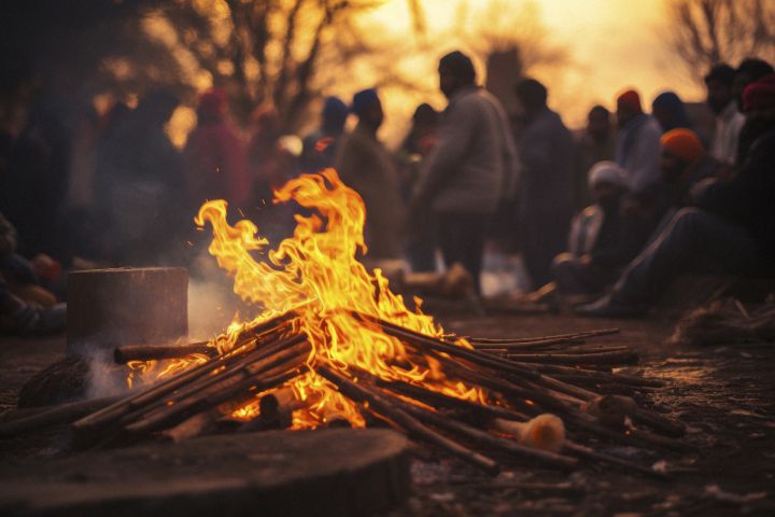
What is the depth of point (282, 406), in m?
3.699
